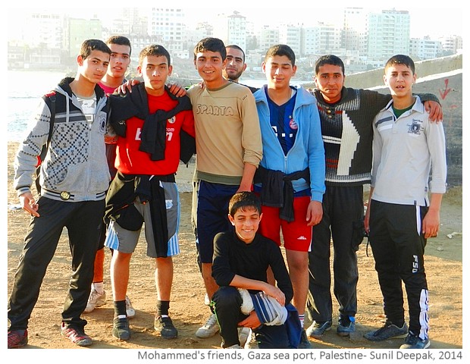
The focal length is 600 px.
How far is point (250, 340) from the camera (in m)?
4.16
